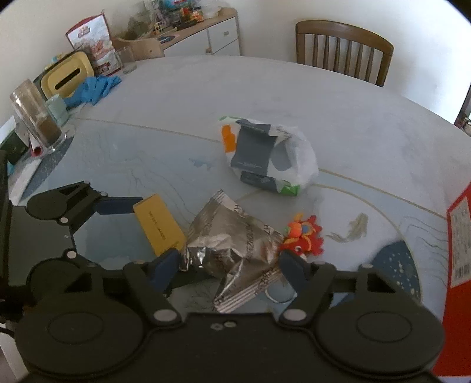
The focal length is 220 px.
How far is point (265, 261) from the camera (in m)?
0.155
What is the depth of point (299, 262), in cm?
10.9
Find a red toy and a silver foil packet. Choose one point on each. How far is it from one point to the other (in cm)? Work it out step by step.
Red toy: pixel (301, 239), depth ≈ 17.9 cm
Silver foil packet: pixel (228, 242), depth ≈ 15.6 cm
Offset in the image plane ≈ 6.3 cm
Depth offset = 17.9 - 15.6 = 2.3 cm
Total distance = sqrt(offset in the image plane^2 + depth offset^2) = sqrt(6.3^2 + 2.3^2) = 6.7 cm
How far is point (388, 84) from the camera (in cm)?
77.1
